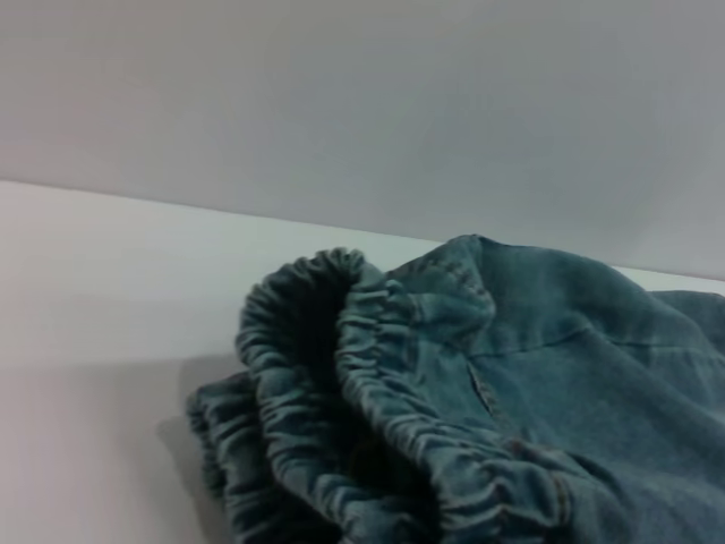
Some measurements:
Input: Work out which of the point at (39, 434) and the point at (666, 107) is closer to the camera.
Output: point at (39, 434)
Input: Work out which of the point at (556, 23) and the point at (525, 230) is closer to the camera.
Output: point at (556, 23)
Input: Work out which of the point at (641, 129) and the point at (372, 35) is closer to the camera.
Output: point at (372, 35)
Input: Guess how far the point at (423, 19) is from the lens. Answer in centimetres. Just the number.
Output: 35.7
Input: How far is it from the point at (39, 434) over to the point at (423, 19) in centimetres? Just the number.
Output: 26.4
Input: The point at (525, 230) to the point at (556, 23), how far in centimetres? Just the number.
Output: 17.0
